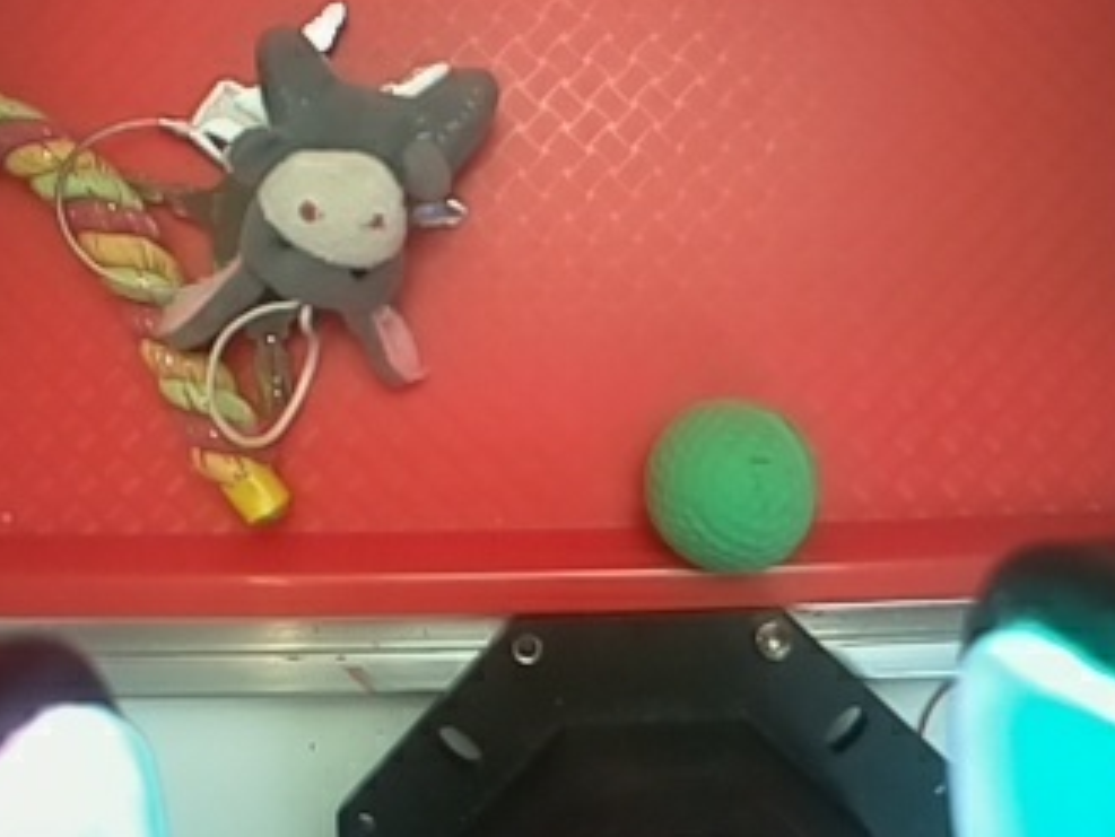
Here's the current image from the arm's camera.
The green ball lies at roughly 10 inches from the camera.
